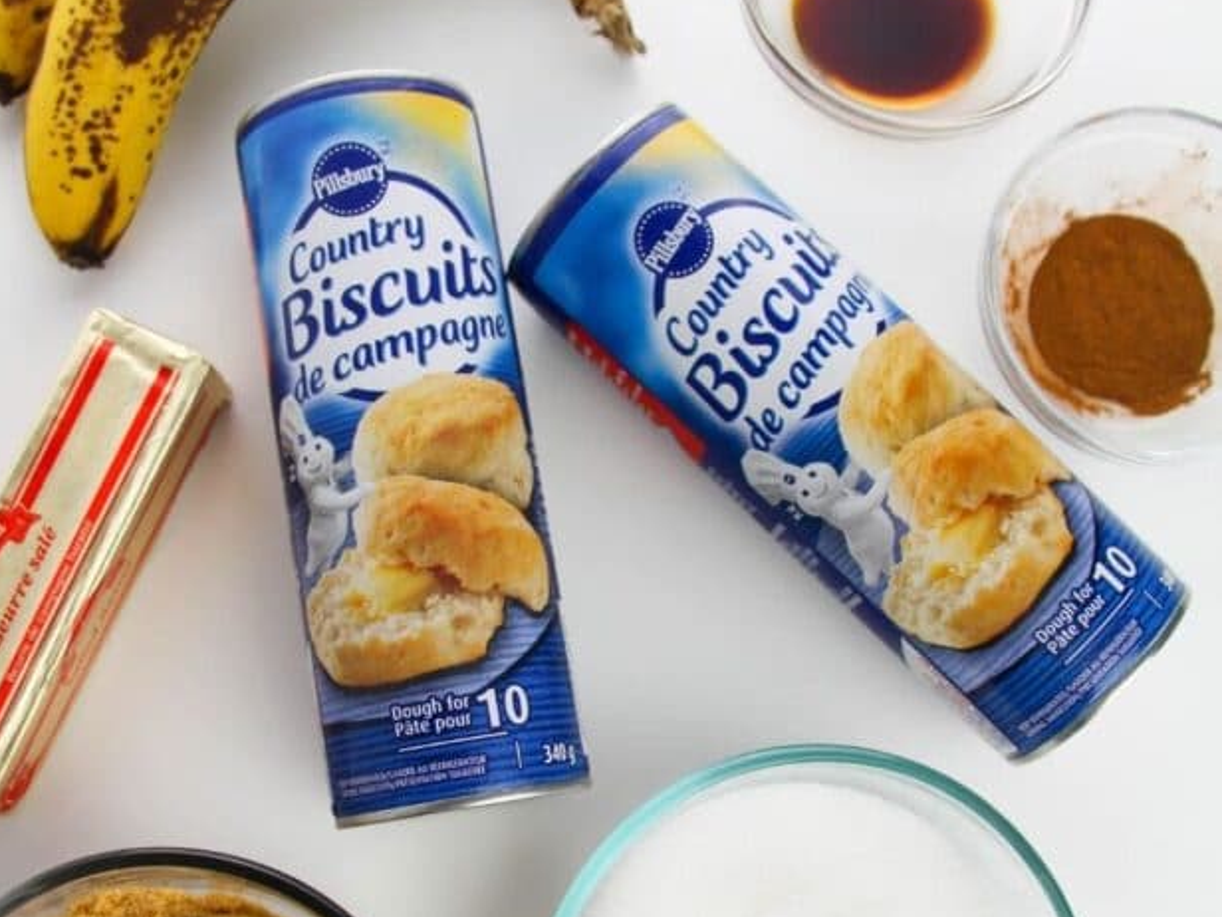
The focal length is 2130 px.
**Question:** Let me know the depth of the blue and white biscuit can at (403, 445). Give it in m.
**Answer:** The blue and white biscuit can at (403, 445) has a depth from the camera of 0.495m.

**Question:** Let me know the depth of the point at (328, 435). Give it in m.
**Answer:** The point at (328, 435) has a depth from the camera of 0.500m.

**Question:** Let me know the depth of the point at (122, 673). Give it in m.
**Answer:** The point at (122, 673) has a depth from the camera of 0.551m.

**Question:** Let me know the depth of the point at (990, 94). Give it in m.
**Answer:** The point at (990, 94) has a depth from the camera of 0.564m.

